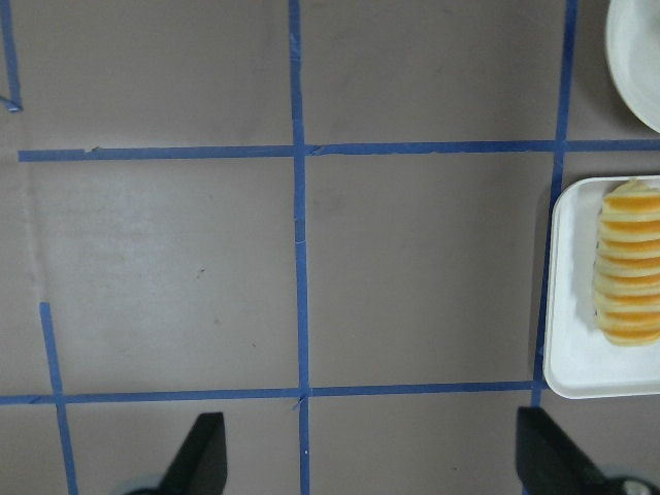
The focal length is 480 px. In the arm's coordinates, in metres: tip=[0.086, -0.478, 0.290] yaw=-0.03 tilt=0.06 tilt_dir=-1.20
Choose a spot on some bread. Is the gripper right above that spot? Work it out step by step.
Bread: pixel (626, 268)
Going straight down, the gripper lands at: (338, 256)
Gap right in the image ≈ 0.255 m
Gap up in the image ≈ -0.010 m
Image right, in the arm's axes = (cos(yaw), sin(yaw)) = (cos(-0.03), sin(-0.03)) = (1.000, -0.030)
Image up, in the arm's axes = (-sin(yaw), cos(yaw)) = (0.030, 1.000)
Move = gap right × image right + gap up × image up = 0.255 × (1.000, -0.030) + (-0.010) × (0.030, 1.000) = (0.255, -0.018) m
Goal = tip + move = (0.086, -0.478) + (0.255, -0.018) = (0.341, -0.496) m
Length of the move = √(0.255² + (-0.018)²) = 0.256 m
Lined up (within 0.02 m)? 0.256 ≥ 0.02, so no
